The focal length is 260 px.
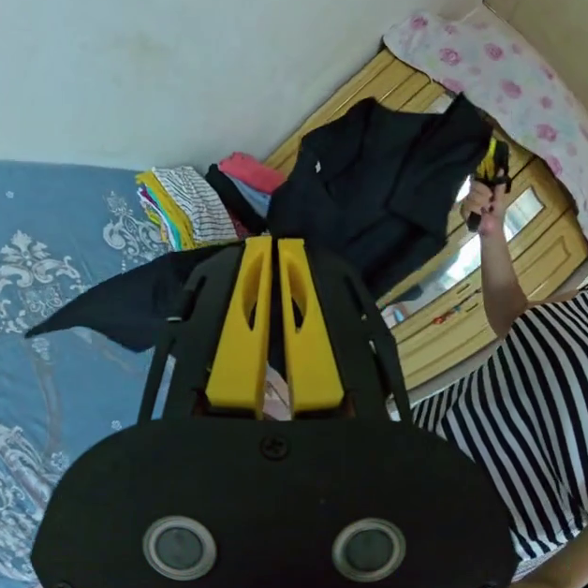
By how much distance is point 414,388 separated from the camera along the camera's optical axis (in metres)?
1.99

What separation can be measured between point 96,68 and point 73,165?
0.42 meters

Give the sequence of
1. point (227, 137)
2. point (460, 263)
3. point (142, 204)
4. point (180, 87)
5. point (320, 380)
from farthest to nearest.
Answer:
1. point (460, 263)
2. point (227, 137)
3. point (142, 204)
4. point (180, 87)
5. point (320, 380)

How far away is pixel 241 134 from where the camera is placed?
1345 mm

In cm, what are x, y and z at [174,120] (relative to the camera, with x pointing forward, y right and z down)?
(91.5, -52.8, -75.3)

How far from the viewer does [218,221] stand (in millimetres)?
1111

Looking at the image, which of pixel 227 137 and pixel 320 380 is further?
pixel 227 137

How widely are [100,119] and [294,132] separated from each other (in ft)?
4.69

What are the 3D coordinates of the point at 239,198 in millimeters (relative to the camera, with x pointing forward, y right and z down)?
(1283, -285, -490)

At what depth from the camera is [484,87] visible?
1.13 meters

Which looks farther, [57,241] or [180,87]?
[180,87]

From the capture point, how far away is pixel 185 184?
99.4cm

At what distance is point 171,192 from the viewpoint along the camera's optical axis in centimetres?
92.0

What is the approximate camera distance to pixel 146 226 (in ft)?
3.08

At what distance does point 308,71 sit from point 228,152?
701 millimetres

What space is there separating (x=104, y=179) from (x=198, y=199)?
424 mm

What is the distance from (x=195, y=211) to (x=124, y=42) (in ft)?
2.23

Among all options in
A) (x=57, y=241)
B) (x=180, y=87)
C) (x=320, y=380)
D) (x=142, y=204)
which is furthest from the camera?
(x=142, y=204)

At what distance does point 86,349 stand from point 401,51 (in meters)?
2.29

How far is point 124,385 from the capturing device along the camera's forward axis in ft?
1.97

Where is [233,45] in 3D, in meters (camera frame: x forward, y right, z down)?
(0.727, -0.232, -0.987)

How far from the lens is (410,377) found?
1954 millimetres
